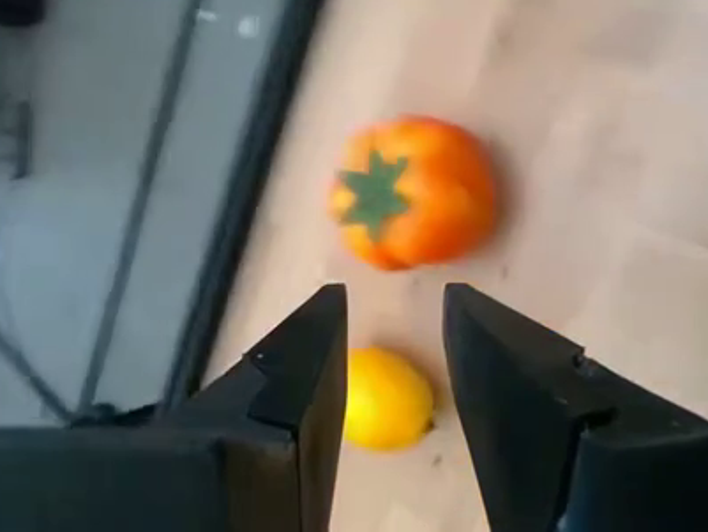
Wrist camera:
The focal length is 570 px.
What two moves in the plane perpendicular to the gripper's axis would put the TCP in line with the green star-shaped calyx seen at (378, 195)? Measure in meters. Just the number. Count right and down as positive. (0.005, 0.025)
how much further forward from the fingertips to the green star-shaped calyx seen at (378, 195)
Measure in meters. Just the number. 0.158
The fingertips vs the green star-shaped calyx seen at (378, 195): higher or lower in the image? lower
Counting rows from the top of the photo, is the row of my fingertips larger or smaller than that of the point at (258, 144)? larger
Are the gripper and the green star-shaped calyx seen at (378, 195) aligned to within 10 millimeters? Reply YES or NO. NO
